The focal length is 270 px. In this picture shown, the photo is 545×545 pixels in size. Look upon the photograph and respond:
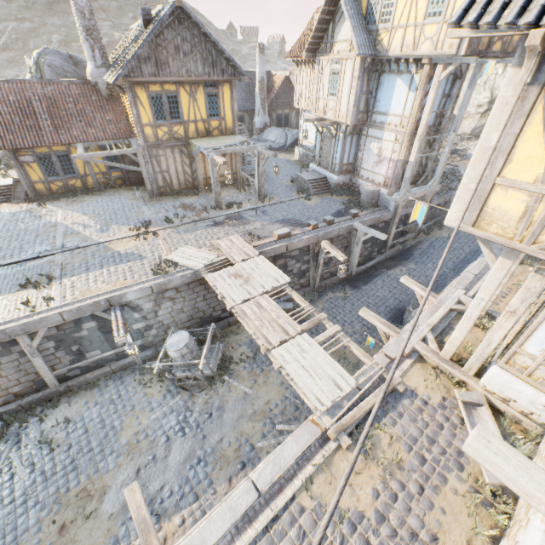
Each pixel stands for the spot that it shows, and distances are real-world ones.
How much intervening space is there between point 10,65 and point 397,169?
232ft

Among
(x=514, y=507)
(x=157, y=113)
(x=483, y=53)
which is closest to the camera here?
(x=514, y=507)

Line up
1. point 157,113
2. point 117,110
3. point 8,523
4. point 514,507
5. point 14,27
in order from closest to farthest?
point 514,507
point 8,523
point 157,113
point 117,110
point 14,27

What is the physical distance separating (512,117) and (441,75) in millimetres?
9993

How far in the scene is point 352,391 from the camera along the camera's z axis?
677cm

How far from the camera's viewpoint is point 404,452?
582cm

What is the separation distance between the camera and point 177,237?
1303 cm

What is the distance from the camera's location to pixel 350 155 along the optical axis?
55.5ft

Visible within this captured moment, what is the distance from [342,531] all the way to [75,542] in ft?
23.3

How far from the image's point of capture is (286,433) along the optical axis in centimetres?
910

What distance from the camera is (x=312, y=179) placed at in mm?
17688

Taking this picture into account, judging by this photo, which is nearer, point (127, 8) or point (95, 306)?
point (95, 306)

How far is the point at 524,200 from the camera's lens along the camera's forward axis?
4496 millimetres

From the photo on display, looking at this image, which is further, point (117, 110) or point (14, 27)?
point (14, 27)

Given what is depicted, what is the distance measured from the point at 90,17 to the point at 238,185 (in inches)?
457

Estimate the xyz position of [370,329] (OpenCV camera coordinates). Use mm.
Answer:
(4582, 2701, 12805)

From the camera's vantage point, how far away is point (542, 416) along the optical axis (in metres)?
5.91

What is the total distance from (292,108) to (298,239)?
22.9 metres

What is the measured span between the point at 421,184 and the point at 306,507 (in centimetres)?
1675

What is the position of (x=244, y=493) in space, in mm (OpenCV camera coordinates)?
(-521, 4162, 5133)

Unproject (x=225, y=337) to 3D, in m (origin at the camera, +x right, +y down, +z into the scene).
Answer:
(-2.15, 2.96, 12.38)

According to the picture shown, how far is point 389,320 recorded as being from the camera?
13289 mm

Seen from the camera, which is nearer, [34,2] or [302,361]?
[302,361]
